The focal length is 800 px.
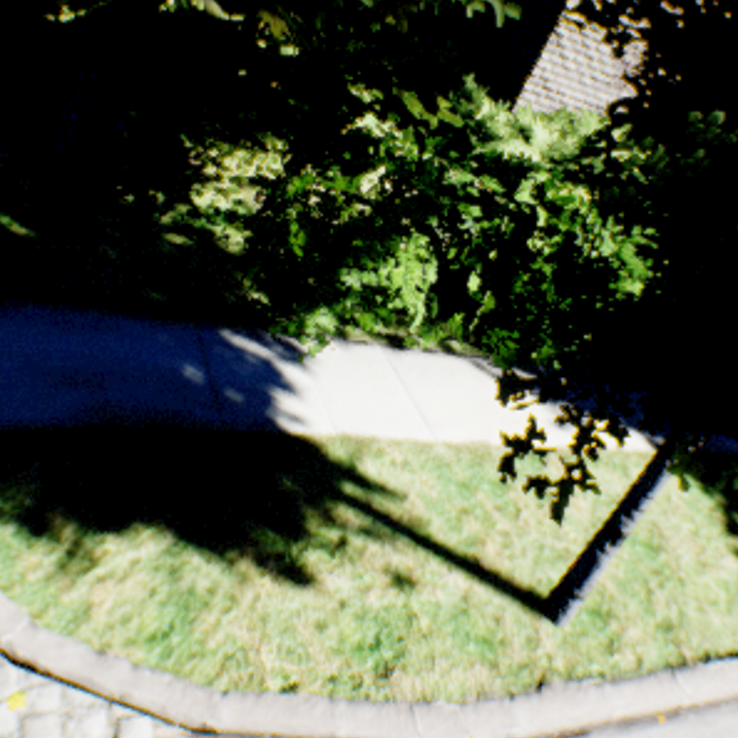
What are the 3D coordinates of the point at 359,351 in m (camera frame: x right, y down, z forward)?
(-0.08, -0.19, 6.73)

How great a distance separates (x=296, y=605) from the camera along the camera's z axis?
14.6 ft

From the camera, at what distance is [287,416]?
5.66 m

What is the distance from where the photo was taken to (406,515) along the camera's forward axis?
5363mm

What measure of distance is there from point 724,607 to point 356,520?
285 cm

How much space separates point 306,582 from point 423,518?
108cm

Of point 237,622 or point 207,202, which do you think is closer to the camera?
point 237,622

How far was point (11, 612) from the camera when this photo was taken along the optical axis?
3.79 meters

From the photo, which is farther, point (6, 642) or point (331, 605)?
point (331, 605)

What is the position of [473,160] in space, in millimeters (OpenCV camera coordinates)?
(1348, -2713, 9905)

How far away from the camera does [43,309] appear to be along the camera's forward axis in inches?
217

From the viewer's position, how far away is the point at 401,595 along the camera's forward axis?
190 inches

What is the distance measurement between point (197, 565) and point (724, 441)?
592 centimetres

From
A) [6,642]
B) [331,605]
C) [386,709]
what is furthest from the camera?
[331,605]

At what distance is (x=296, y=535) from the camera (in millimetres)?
4841

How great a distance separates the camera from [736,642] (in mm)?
5731

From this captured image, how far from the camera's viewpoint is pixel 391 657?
445cm

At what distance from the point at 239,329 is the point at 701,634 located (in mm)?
3897

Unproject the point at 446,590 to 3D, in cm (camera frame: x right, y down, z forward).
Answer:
(46, 127, 499)

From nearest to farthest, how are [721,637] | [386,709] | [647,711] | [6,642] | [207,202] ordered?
1. [6,642]
2. [386,709]
3. [647,711]
4. [721,637]
5. [207,202]

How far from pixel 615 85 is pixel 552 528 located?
726 centimetres

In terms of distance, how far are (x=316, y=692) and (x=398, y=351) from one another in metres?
3.38

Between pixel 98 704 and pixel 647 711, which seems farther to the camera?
pixel 647 711
